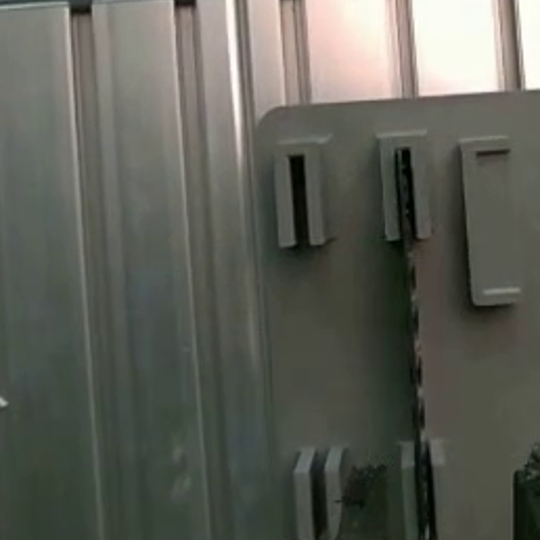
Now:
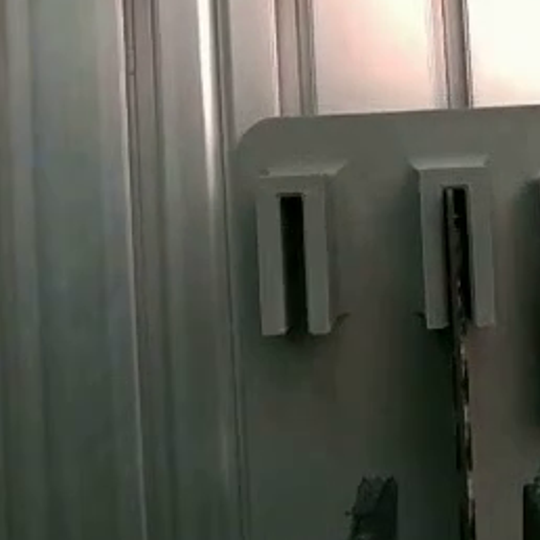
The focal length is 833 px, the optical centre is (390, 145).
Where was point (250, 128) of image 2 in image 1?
[266, 113]
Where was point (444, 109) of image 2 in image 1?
[398, 98]
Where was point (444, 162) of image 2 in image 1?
[397, 132]
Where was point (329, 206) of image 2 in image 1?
[322, 162]
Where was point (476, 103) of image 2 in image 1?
[420, 92]
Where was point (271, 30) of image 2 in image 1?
[278, 45]
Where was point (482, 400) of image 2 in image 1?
[426, 293]
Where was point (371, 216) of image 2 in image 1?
[349, 170]
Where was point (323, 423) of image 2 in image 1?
[319, 311]
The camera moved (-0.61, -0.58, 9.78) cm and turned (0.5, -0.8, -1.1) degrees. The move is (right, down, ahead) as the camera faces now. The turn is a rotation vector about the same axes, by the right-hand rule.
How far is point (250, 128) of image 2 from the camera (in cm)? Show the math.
Match in image 1: (266, 113)
Lens distortion: small
Without the rotation = (266, 113) rotated by (-0.5, 0.8, 1.1) degrees = (278, 118)
Parallax in x = 278 - 250 = 28 px
Pixels from centre = 278 - 390 = -112 px
Depth = (focal length × move right - pixels from centre × move ahead) / parallax = (833 × (-0.61) - (-112) × 9.78) / 28 = (-508.13 - (-1095.36)) / 28 = 587.23 / 28 = 21.0 cm
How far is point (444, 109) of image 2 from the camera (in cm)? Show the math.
Match in image 1: (398, 98)
Lens distortion: small
Without the rotation = (398, 98) rotated by (-0.5, 0.8, 1.1) degrees = (410, 106)
Parallax in x = 410 - 444 = -34 px
Pixels from centre = 410 - 390 = 20 px
Depth = (focal length × move right - pixels from centre × move ahead) / parallax = (833 × (-0.61) - 20 × 9.78) / (-34) = (-508.13 - 195.6) / (-34) = -703.73 / (-34) = 20.7 cm
